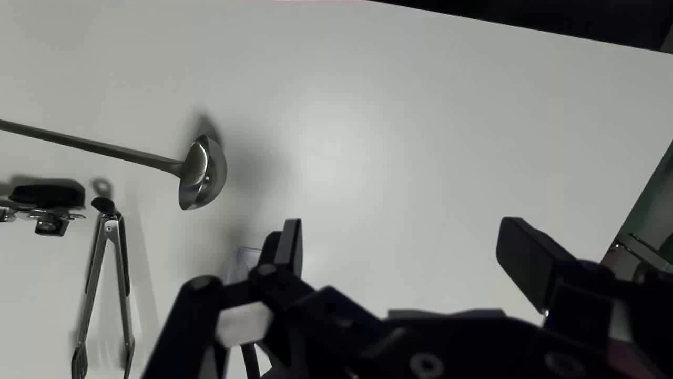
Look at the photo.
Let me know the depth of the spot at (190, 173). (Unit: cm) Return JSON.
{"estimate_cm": 39.1}
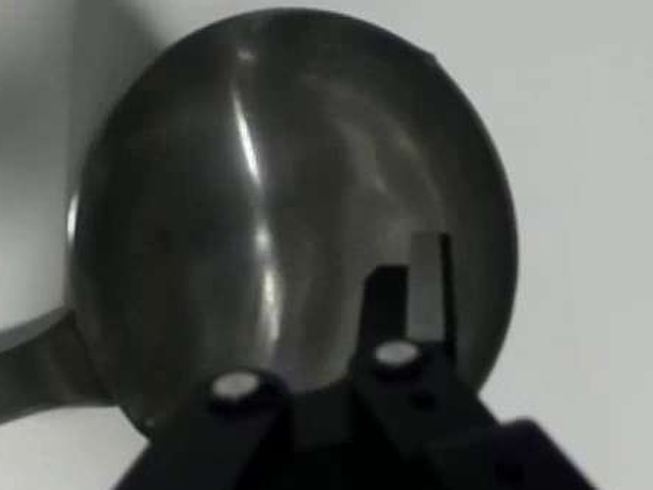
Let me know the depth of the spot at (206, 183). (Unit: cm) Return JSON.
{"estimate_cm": 21.3}
